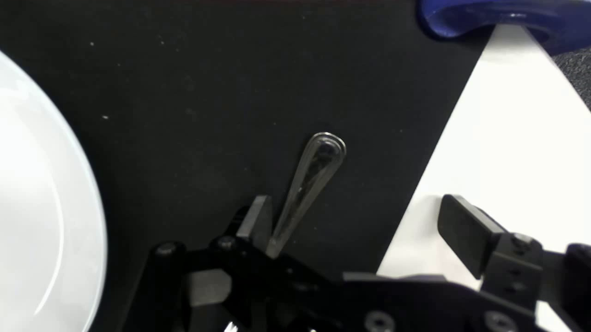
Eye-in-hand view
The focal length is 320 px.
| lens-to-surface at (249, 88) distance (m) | 0.144 |
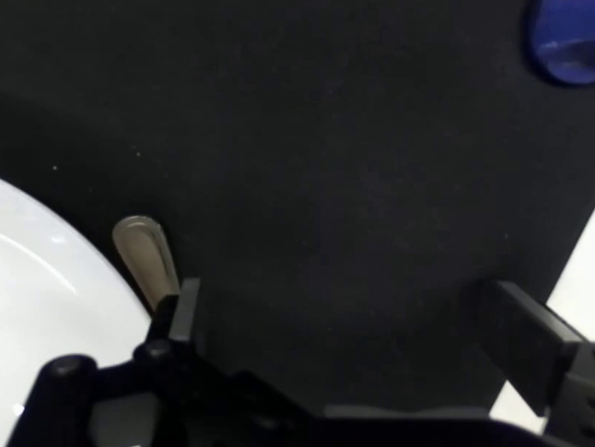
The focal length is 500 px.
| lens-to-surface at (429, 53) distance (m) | 0.142 |
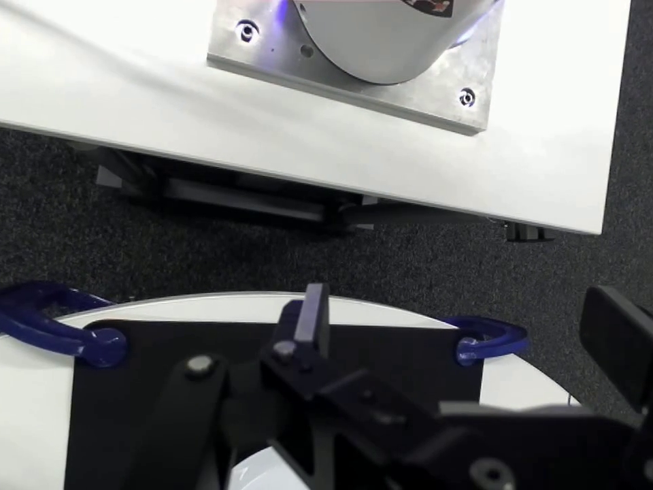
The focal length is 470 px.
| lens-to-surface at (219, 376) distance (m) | 0.106 |
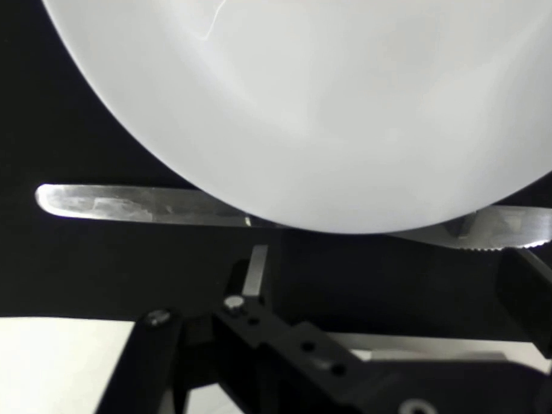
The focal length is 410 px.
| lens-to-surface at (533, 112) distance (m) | 0.132 |
